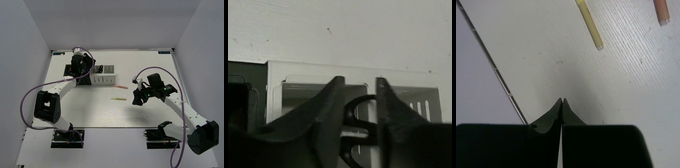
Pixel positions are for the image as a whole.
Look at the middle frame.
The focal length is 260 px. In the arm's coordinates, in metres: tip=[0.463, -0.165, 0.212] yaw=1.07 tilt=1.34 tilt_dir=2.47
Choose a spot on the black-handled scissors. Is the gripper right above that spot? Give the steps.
Black-handled scissors: pixel (362, 123)
Where the gripper would land: (263, 121)
Offset right in the picture ~ 0.045 m
Offset up in the picture ~ -0.012 m
Picture right, in the arm's axes = (cos(yaw), sin(yaw)) = (cos(1.07), sin(1.07)) = (0.480, 0.877)
Picture up, in the arm's axes = (-sin(yaw), cos(yaw)) = (-0.877, 0.480)
Move = offset right * picture right + offset up * picture up = 0.045 * (0.480, 0.877) + (-0.012) * (-0.877, 0.480) = (0.032, 0.034) m
New position = tip + move = (0.463, -0.165) + (0.032, 0.034) = (0.495, -0.131) m
Distance to move = sqrt(0.032**2 + 0.034**2) = 0.047 m
Lined up (within 0.02 m)? 0.047 >= 0.02, so no
